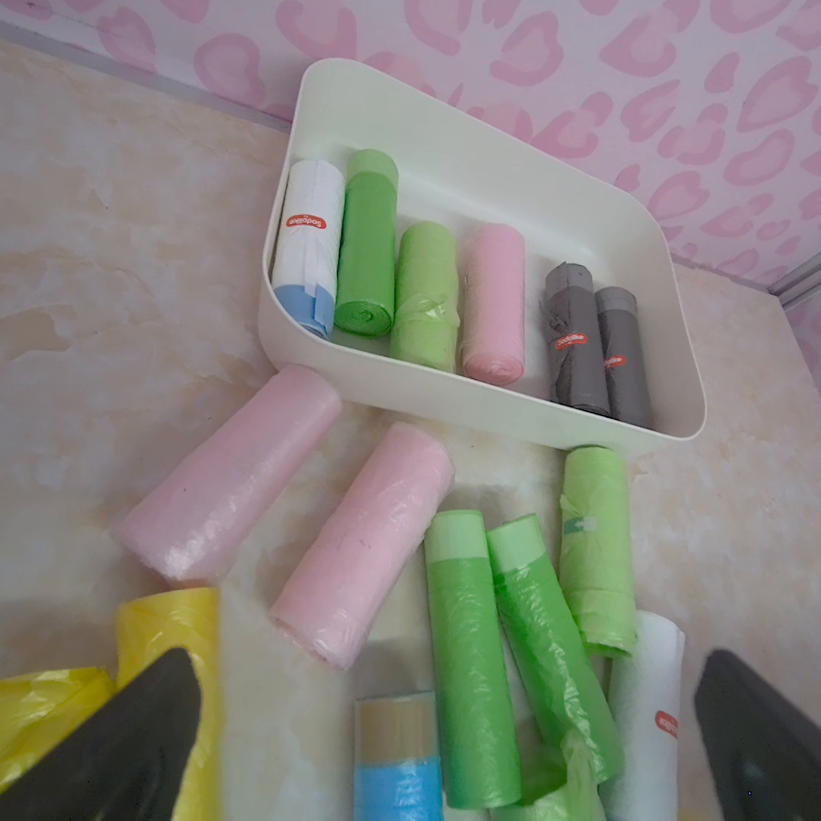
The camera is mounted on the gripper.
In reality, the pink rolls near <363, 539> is 4.9 centimetres wide.
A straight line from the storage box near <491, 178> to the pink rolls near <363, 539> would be 34.7 centimetres long.
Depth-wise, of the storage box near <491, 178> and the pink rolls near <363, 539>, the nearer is the pink rolls.
